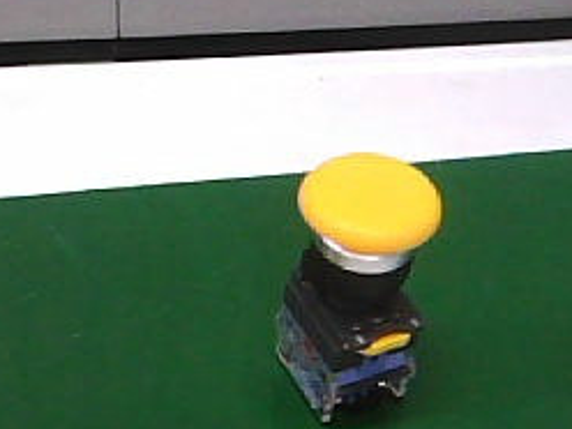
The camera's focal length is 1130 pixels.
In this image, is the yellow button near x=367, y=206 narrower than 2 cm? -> no
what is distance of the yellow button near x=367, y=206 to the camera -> 28.7 cm
